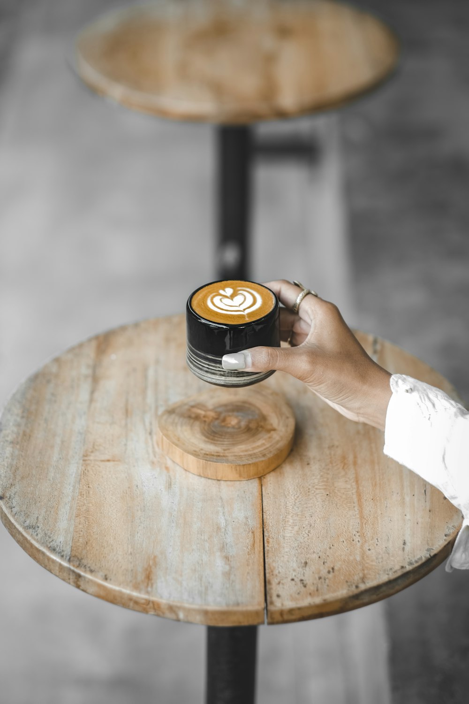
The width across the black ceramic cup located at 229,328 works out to 8.4 cm.
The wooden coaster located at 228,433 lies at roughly 106.7 cm from the camera.
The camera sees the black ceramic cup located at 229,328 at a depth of 99.1 cm.
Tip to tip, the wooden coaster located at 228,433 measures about 12.1 cm.
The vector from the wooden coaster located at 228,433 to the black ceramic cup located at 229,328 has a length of 11.9 cm.
